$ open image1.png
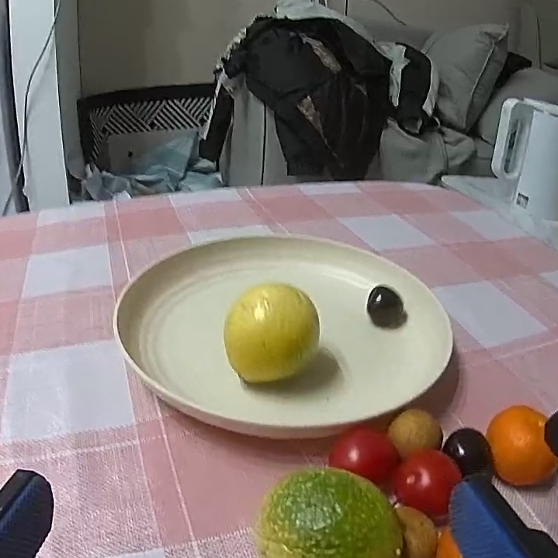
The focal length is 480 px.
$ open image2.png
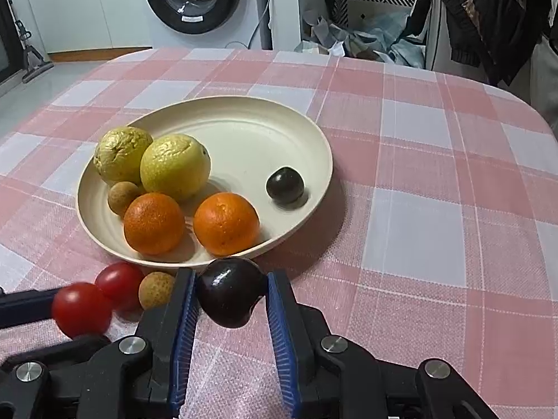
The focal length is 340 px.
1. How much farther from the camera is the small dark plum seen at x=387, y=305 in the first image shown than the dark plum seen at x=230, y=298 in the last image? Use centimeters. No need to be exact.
18 centimetres
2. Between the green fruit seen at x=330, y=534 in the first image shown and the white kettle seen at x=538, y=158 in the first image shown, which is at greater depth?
The white kettle
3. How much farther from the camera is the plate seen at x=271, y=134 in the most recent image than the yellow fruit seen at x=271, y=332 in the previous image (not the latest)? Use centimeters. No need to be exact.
7 centimetres
